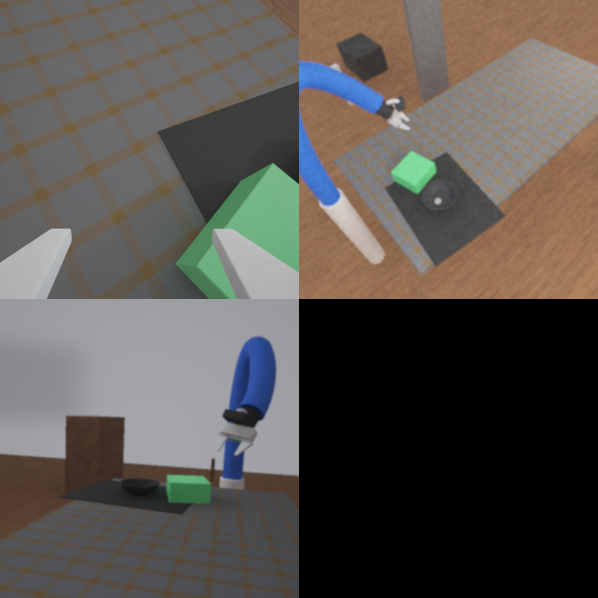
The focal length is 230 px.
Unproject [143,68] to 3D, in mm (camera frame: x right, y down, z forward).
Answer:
(-8, -110, 318)

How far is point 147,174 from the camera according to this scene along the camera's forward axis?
25.5 centimetres

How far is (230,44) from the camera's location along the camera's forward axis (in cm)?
36.5

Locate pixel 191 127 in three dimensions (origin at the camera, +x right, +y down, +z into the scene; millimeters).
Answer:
(51, -26, 287)

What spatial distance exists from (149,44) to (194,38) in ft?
0.240

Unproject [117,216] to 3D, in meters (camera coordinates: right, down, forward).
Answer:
(-0.032, 0.067, 0.232)

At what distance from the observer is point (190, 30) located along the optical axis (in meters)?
0.364

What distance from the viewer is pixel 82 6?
349mm

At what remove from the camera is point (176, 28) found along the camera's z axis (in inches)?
14.20

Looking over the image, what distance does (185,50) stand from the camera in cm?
34.4

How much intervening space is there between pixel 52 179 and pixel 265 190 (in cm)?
20.1

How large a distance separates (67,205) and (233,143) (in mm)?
203

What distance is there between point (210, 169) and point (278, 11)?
5.482 feet

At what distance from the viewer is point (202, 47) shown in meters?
0.353

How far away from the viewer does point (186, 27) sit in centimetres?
36.6

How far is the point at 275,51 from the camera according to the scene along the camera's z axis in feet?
1.231
